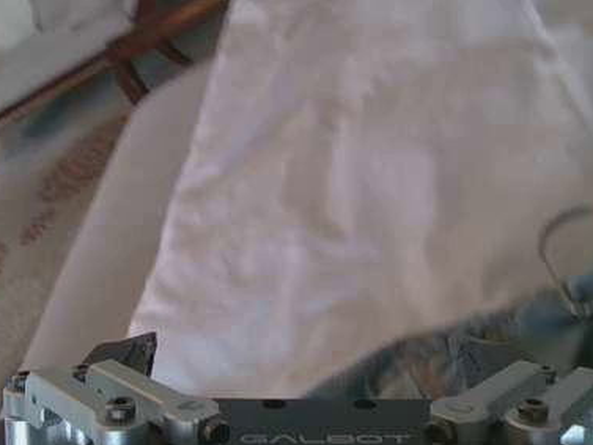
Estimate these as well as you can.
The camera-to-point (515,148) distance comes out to 49.2 centimeters.
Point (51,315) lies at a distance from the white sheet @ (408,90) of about 78.1 centimeters.
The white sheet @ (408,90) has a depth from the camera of 62.5 centimeters.
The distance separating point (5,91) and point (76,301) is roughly 242.8 centimeters.
